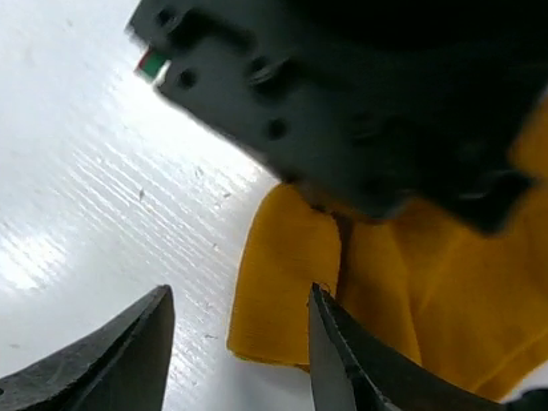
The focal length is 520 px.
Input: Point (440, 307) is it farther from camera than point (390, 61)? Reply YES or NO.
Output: YES.
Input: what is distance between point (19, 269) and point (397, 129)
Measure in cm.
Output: 17.0
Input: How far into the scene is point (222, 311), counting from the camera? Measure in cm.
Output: 19.3
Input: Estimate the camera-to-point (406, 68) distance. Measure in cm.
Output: 8.6
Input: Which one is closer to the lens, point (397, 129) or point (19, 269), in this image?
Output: point (397, 129)
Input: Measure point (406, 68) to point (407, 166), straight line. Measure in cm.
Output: 1.6
